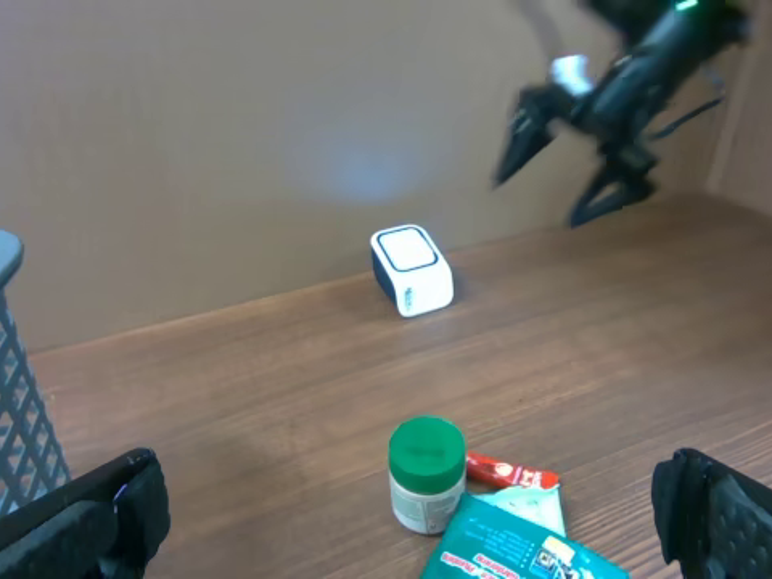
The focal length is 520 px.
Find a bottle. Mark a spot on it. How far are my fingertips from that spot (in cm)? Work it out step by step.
Where the fingertips would meet: pixel (412, 476), depth ≈ 9.5 cm
Bottle: pixel (425, 444), depth ≈ 43.5 cm
Ahead = object depth - fingertip depth = 43.5 - 9.5 = 34.0 cm
Right of the fingertips ≈ 0.7 cm
Down from the fingertips ≈ 9.4 cm
Straight-line distance = √(ahead² + right² + down²) = √(34.0² + 0.7² + 9.4²) = 35.3 cm
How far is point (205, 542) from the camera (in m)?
0.456
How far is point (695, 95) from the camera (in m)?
0.979
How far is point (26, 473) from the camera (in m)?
0.354
